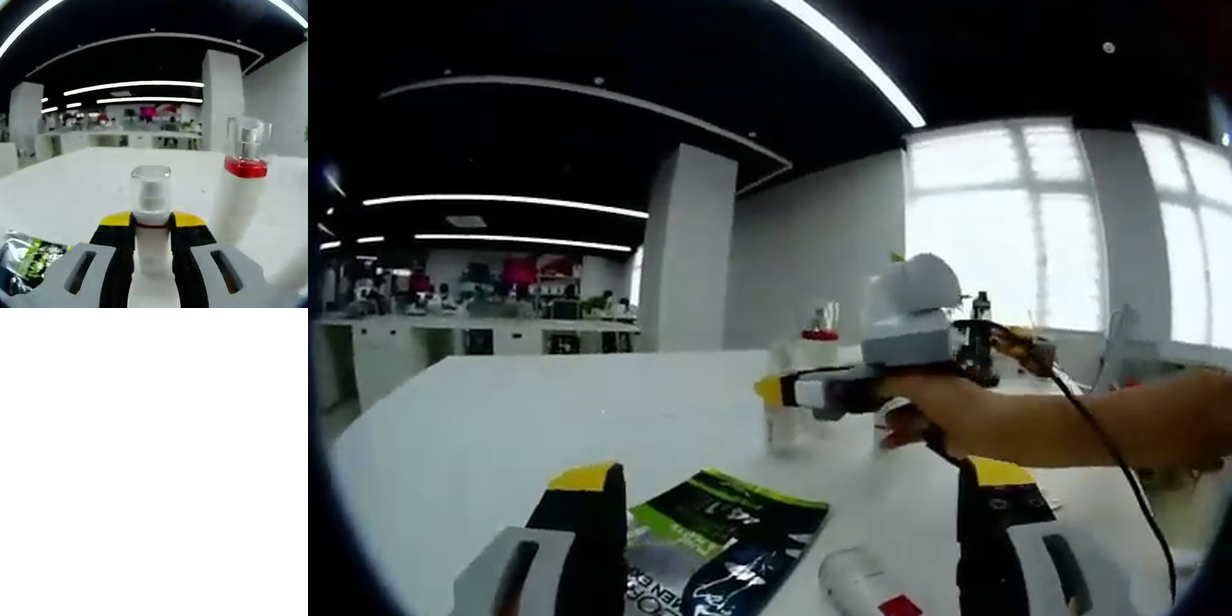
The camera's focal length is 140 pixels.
Question: At what distance from the camera does the red collar at (246, 169) appear? Answer in inches. Digits only.
Answer: 3.5

Question: At what distance from the camera does point (188, 176) appear? Answer in inches. Digits only.
Answer: 16.4

Question: At what distance from the camera does the tall white container at (154, 247) appear? Answer in inches. Digits only.
Answer: 3.7

Question: At what distance from the camera does point (118, 160) appear? Answer in inches. Digits only.
Answer: 22.9

Question: At what distance from the camera does the white pump bottle at (150, 208) appear? Answer in inches. Digits only.
Answer: 3.5

Question: At what distance from the camera does point (124, 157) appear? Answer in inches. Digits only.
Answer: 24.9

Question: Checking: how far is point (255, 190) from my camera right now? Answer in inches. Digits only.
Answer: 3.4

